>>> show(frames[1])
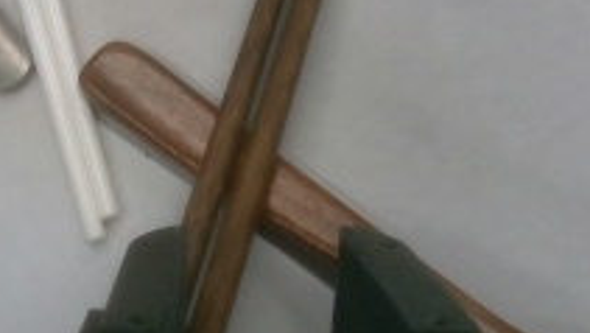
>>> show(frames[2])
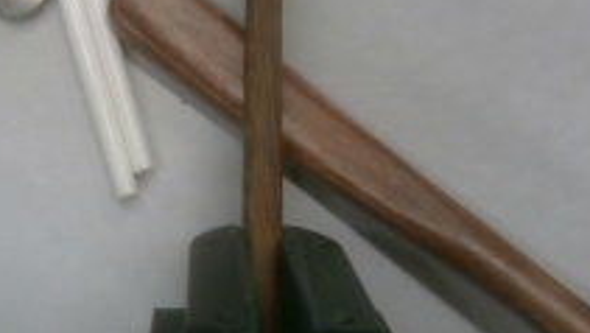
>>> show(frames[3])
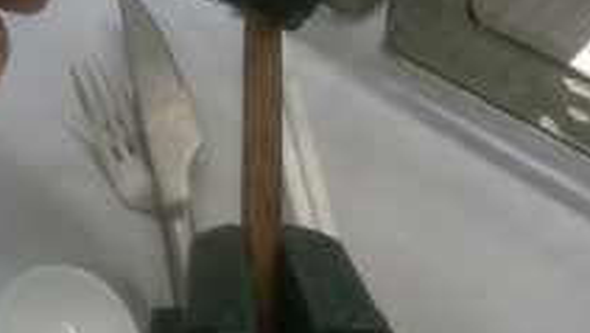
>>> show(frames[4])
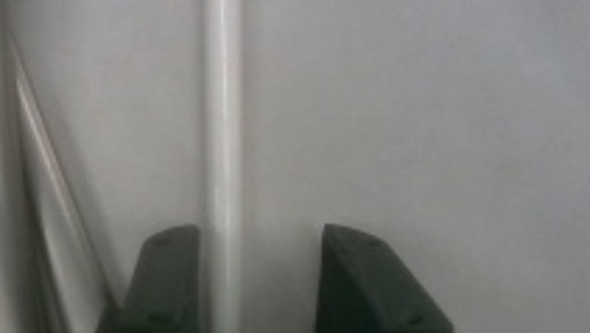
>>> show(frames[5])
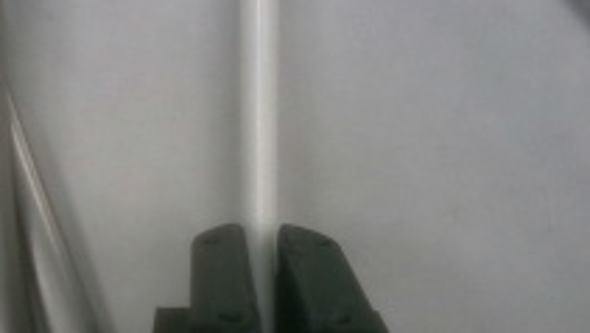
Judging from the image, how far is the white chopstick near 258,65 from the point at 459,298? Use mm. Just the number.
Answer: 62
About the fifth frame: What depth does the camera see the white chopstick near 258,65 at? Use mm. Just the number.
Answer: 128
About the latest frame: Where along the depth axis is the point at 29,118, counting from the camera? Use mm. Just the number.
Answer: 121
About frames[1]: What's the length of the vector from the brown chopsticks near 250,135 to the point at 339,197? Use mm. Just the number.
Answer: 23
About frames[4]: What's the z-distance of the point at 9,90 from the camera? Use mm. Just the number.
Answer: 102
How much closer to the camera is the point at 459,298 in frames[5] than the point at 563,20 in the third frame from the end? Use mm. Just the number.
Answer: 84
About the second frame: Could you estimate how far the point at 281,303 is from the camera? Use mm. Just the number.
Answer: 86
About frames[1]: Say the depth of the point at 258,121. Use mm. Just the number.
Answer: 131
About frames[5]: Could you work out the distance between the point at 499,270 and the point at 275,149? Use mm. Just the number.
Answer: 51
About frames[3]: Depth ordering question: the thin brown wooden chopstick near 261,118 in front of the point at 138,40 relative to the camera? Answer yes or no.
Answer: Yes.
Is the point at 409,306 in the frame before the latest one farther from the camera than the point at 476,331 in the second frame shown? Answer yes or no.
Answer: No.
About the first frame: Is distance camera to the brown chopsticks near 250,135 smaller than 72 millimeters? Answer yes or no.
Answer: No.
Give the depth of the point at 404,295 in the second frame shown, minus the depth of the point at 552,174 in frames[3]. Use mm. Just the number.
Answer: -116
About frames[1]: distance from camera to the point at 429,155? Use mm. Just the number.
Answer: 137
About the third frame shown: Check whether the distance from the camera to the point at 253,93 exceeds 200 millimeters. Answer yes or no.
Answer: No.
